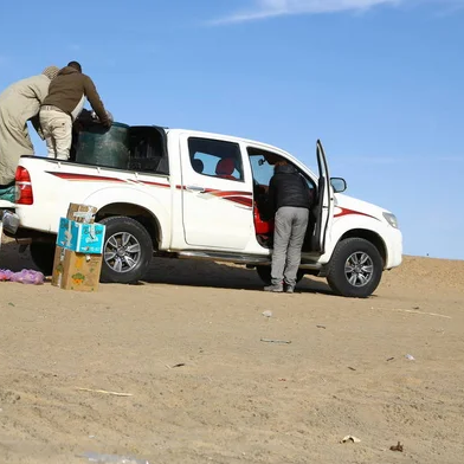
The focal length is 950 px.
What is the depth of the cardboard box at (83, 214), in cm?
1056.2
